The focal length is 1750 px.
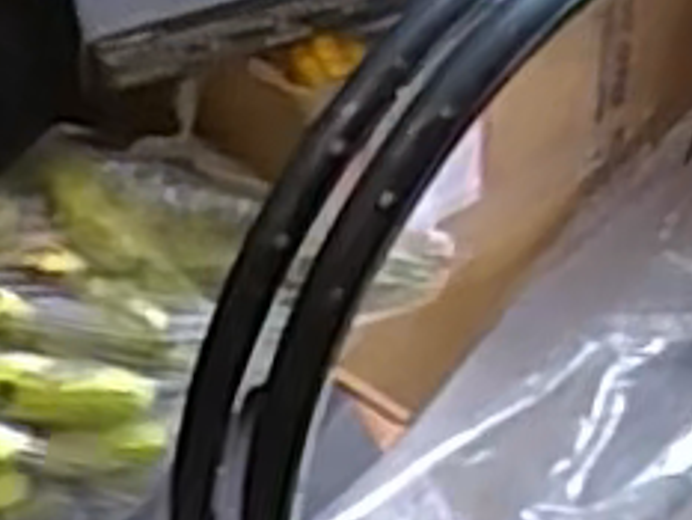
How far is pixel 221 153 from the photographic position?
3.574ft

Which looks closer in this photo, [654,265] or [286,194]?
[286,194]

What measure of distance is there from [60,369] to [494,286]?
41.5 centimetres

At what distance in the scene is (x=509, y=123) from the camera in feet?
3.64

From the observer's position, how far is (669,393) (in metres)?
1.28

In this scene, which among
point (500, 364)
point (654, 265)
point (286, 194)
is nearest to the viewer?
point (286, 194)

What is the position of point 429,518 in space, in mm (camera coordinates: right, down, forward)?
(58, 180, 1217)

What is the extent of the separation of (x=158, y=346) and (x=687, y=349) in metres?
0.46

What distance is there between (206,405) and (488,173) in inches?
11.20

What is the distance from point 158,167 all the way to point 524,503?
380mm

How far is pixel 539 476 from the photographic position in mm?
1246

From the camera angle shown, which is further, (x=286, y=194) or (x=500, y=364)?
(x=500, y=364)

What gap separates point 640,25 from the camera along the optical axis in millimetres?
1125

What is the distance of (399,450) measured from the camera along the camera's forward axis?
111.2cm

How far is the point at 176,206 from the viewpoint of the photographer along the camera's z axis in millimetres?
1010

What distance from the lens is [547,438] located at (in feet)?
4.12

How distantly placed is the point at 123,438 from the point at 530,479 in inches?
13.83

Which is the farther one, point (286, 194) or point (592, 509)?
point (592, 509)

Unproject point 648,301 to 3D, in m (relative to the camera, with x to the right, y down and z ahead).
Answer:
(0.227, 0.031, 1.303)

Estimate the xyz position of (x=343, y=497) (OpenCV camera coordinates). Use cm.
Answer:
(-0.2, 14.8, 109.8)

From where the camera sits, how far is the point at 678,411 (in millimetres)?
1266

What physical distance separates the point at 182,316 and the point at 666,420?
16.69 inches

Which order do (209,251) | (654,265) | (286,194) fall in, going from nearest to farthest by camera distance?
1. (286,194)
2. (209,251)
3. (654,265)
